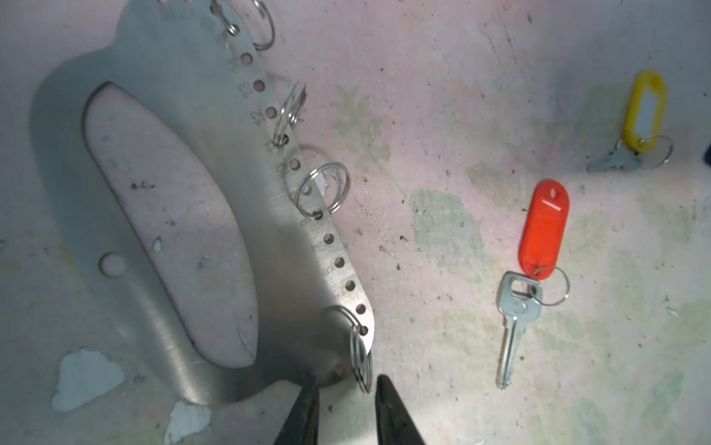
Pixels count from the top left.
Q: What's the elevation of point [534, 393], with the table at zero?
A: 0.0 inches
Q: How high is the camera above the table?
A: 4.0 inches
